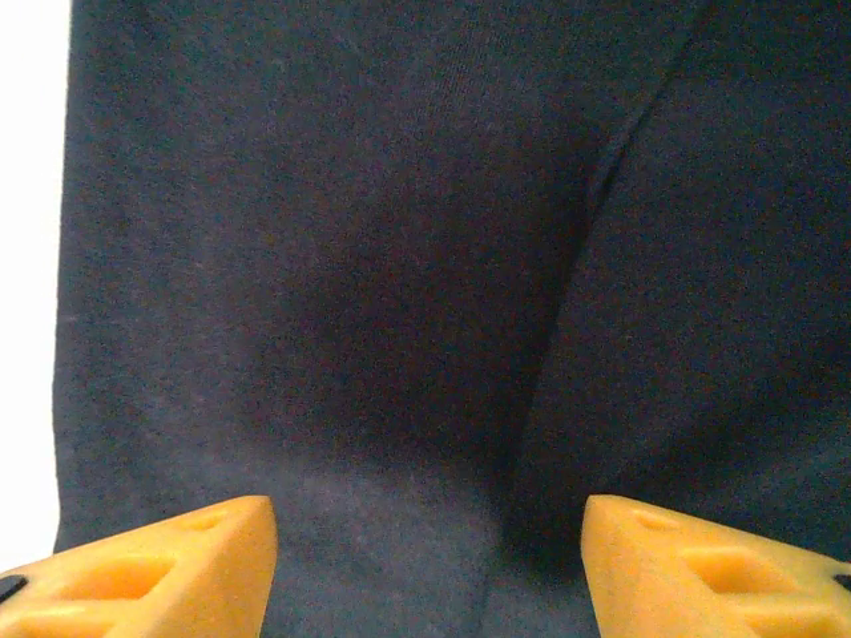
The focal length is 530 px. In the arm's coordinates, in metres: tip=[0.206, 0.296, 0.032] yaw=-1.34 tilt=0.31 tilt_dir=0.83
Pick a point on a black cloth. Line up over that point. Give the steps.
Black cloth: pixel (335, 269)
Spot straight below the gripper: (446, 467)
Gap right in the picture ≈ -0.023 m
Gap up in the picture ≈ 0.042 m
Picture right, in the arm's axes = (cos(yaw), sin(yaw)) = (cos(-1.34), sin(-1.34)) = (0.229, -0.973)
Picture up, in the arm's axes = (-sin(yaw), cos(yaw)) = (0.973, 0.229)
Move = gap right * picture right + gap up * picture up = -0.023 * (0.229, -0.973) + 0.042 * (0.973, 0.229) = (0.036, 0.032) m
Goal = tip + move = (0.206, 0.296) + (0.036, 0.032) = (0.242, 0.328) m
Distance to move = sqrt(0.036^2 + 0.032^2) = 0.048 m
Lined up before the move (within 0.02 m)? 0.048 >= 0.02, so no
